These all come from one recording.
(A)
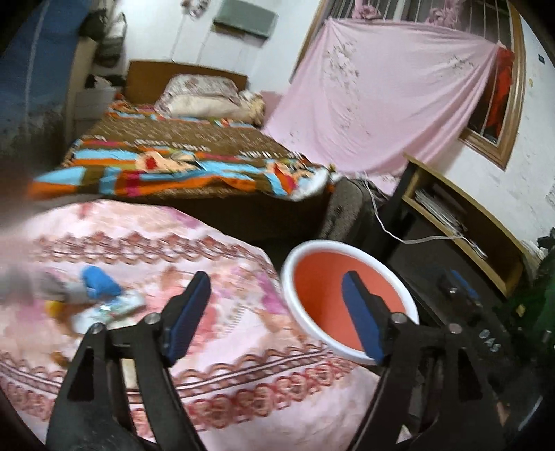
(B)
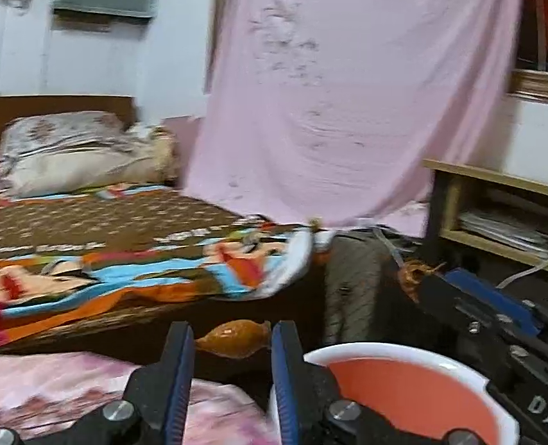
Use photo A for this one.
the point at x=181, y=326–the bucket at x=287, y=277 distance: 25.9 cm
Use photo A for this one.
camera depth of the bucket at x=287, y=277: 31.7 cm
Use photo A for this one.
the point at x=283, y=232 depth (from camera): 86.7 cm
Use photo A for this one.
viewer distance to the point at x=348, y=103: 116.7 cm
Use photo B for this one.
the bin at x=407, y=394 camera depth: 48.0 cm
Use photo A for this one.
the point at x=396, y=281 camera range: 39.3 cm
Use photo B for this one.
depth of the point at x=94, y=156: 189.9 cm
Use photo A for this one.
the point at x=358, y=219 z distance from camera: 80.4 cm
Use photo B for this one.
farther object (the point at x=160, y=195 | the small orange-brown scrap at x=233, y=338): the point at x=160, y=195
